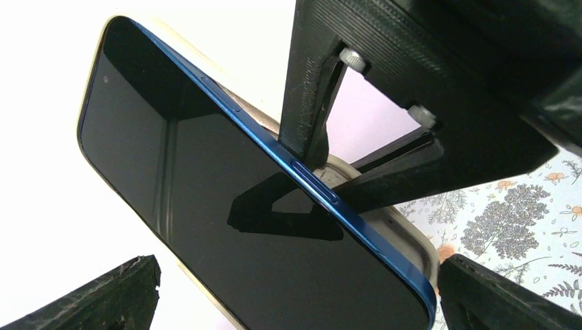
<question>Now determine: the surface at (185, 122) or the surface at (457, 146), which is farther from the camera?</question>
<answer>the surface at (185, 122)</answer>
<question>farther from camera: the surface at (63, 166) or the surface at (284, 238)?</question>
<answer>the surface at (63, 166)</answer>
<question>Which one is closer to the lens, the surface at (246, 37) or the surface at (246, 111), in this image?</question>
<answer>the surface at (246, 111)</answer>
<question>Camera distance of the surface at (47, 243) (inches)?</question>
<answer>13.0 inches</answer>
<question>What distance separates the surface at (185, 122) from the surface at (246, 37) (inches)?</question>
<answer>15.1 inches</answer>
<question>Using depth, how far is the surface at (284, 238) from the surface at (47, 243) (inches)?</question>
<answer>14.3 inches</answer>
